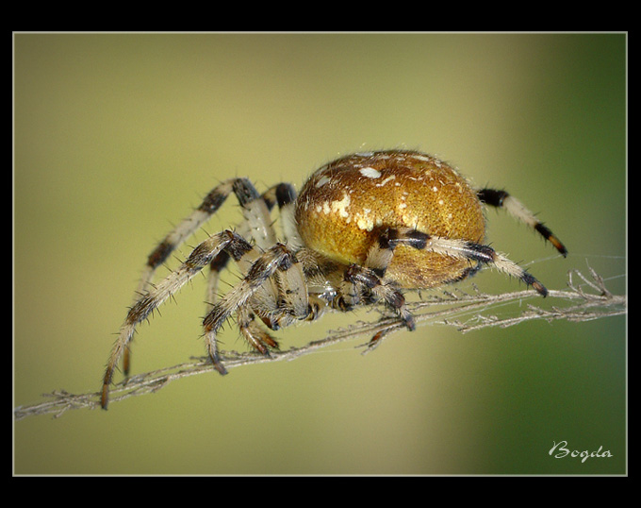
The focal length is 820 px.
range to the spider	49 mm
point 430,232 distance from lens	47 mm
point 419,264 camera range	48 mm
